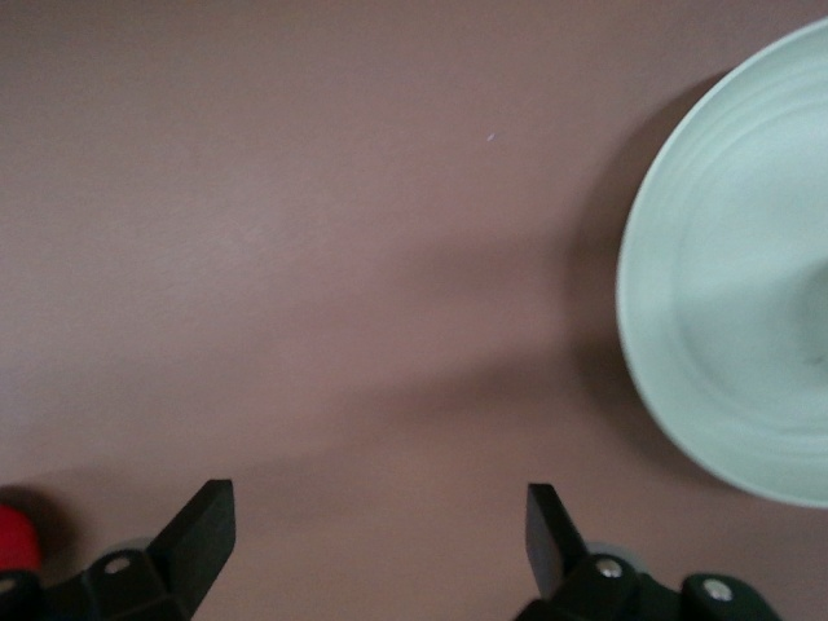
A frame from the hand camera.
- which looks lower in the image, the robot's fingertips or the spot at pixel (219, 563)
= the spot at pixel (219, 563)
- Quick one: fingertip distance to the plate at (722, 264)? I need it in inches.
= 8.0
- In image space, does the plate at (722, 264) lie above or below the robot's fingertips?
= above
